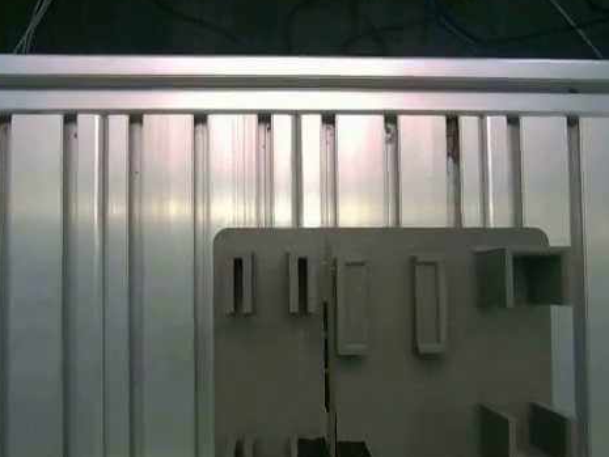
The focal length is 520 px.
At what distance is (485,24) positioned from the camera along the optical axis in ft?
4.013

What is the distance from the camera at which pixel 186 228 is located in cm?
31.9

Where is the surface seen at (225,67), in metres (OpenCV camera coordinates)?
(-0.049, -0.100, 0.330)

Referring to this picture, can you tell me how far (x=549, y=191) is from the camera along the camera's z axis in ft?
1.102

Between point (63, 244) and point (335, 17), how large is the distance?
102.8 cm

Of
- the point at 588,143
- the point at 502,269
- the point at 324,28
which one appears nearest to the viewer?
the point at 502,269

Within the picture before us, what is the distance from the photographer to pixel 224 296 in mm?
298

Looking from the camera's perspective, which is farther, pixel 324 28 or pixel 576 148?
pixel 324 28

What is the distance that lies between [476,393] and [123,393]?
8.43 inches

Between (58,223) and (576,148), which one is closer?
(58,223)

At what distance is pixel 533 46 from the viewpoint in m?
1.227

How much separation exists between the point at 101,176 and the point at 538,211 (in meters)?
0.276

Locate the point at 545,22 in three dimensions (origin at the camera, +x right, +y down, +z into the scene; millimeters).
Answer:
(559, -476, 1237)

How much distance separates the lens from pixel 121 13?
116.9 centimetres

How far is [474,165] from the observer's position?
0.335 meters

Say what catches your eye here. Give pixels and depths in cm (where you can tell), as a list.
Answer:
- ram (330,347)
- gray holder tray (390,400): 30.8 cm

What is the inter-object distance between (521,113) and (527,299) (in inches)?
4.72

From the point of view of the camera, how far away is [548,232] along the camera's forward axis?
332 mm
